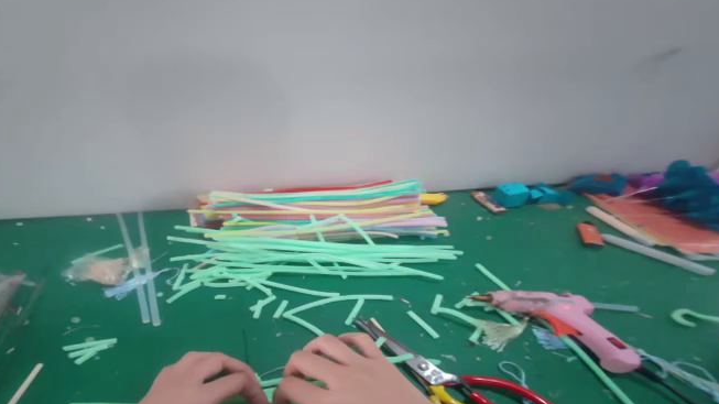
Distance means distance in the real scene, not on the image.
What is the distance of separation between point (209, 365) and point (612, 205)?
711 millimetres

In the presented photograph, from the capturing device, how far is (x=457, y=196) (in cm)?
66.3

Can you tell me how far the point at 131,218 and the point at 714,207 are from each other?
87.9 cm

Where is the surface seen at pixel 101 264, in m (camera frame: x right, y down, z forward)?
(-0.318, 0.100, 0.372)

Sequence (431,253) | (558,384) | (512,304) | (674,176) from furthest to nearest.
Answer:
1. (674,176)
2. (431,253)
3. (512,304)
4. (558,384)

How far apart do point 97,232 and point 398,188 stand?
44.6cm

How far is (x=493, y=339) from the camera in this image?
35.5 centimetres

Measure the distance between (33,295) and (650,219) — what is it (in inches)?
34.83

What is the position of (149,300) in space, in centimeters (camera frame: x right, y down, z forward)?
(-23.5, 14.5, 34.1)

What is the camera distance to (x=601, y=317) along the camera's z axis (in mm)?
412

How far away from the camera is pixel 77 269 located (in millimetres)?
354

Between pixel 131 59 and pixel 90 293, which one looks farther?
pixel 131 59

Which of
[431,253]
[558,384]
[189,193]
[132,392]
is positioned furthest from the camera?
[189,193]

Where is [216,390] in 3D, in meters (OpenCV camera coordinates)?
(-0.099, 0.174, 0.208)

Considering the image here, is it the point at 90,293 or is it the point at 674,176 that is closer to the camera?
the point at 90,293

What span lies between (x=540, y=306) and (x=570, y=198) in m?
0.38

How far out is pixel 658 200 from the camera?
71.1 cm

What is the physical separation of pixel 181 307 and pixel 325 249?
7.61 inches

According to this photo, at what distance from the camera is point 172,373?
0.23 m

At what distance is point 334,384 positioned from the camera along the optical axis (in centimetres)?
21.4

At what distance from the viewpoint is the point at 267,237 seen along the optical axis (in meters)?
0.42

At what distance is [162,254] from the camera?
424 millimetres
